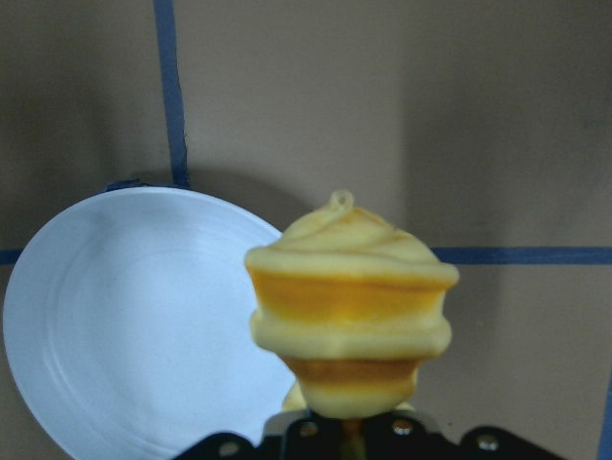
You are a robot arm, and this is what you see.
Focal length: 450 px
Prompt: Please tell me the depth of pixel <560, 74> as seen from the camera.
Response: It's roughly 21.6cm from the lens.

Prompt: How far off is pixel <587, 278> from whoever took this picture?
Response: I'd say 24.2cm.

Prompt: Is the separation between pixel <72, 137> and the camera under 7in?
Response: no

